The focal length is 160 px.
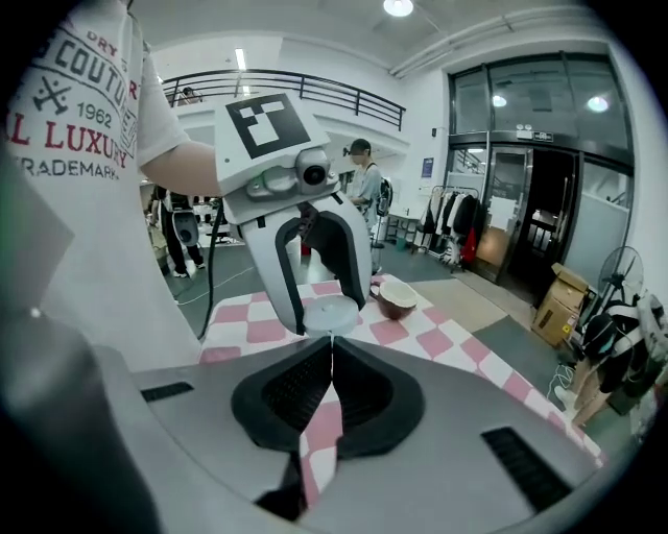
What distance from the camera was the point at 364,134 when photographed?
2990 millimetres

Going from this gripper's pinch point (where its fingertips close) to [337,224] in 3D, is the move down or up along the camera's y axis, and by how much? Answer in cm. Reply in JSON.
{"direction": "up", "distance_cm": 8.7}

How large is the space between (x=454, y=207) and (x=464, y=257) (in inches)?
35.06

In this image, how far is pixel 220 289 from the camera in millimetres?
1665

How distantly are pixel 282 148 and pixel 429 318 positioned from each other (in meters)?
0.460

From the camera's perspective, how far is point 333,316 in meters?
0.118

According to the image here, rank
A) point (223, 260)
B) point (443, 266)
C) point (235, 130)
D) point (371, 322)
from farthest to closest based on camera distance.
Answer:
point (443, 266), point (223, 260), point (371, 322), point (235, 130)

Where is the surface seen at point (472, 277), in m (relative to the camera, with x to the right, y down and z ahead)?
(2.436, 0.272, 2.284)

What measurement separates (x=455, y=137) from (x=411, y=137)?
1126mm

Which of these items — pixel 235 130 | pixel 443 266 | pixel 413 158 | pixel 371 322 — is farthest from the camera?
pixel 413 158

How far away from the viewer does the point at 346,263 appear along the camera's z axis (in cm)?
14.4

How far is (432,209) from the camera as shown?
299.6cm

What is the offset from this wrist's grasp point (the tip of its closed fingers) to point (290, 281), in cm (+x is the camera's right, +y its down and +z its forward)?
(-2.7, -3.9, 1.0)

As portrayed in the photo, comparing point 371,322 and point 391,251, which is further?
point 391,251

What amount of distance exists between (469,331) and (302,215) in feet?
6.170

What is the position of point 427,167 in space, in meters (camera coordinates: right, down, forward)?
(2.052, -2.125, 2.910)

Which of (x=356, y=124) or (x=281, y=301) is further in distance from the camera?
(x=356, y=124)

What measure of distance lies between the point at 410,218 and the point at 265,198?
12.354ft

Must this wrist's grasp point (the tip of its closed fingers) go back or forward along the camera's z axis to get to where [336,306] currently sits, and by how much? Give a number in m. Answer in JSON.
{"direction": "forward", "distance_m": 0.022}

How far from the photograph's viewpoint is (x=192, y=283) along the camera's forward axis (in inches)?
68.24

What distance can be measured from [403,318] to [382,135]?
4323 millimetres

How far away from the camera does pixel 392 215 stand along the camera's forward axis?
148.00 inches

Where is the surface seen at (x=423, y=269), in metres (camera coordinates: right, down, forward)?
(1.521, 0.120, 2.522)

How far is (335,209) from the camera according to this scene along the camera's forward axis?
13.7 centimetres

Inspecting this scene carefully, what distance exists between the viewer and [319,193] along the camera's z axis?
5.15 inches

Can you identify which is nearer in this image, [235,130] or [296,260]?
[235,130]

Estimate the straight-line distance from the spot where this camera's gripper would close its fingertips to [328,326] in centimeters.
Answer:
0.7
